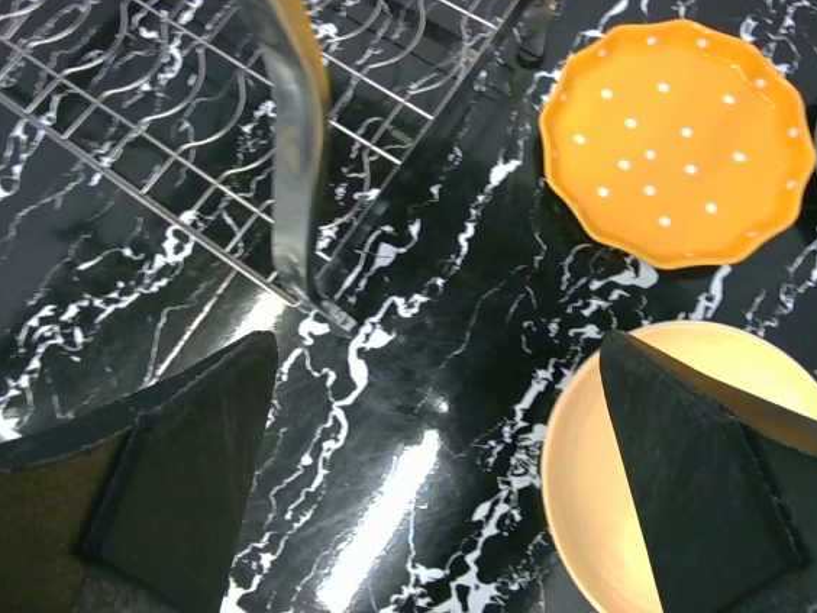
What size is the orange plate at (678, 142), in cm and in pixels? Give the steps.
Actual size ~ 19.1 cm
Edge pixels: (555, 89), (800, 198)
Size in the image = sqrt((800 - 555)**2 + (198 - 89)**2) = 268 px
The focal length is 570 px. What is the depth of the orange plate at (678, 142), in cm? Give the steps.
Depth = focal length * actual size / size in the image = 570 * 19.1 / 268 = 40.6 cm
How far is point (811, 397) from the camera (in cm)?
36.1
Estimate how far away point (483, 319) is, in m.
0.412
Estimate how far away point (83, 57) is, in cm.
47.4
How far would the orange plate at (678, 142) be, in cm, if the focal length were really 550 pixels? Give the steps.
Depth = focal length * actual size / size in the image = 550 * 19.1 / 268 = 39.2 cm
